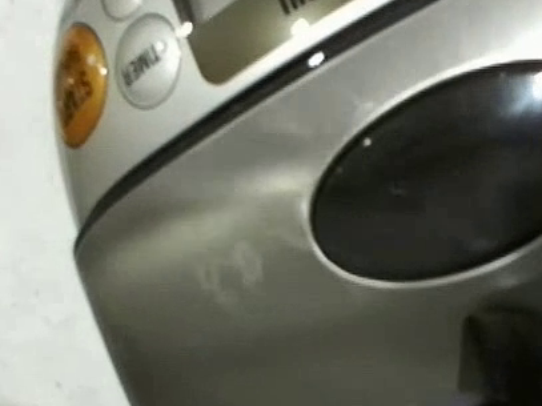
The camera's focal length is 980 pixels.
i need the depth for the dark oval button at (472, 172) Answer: 17.4 centimetres
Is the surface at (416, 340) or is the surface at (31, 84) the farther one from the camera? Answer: The surface at (31, 84)
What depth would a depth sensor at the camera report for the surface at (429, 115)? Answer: 17.5 centimetres
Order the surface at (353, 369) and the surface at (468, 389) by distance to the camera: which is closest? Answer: The surface at (468, 389)
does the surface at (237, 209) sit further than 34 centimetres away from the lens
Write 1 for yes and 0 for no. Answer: 0
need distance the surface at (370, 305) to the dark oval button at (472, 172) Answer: 3.2 centimetres
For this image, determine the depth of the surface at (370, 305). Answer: 18.6 centimetres
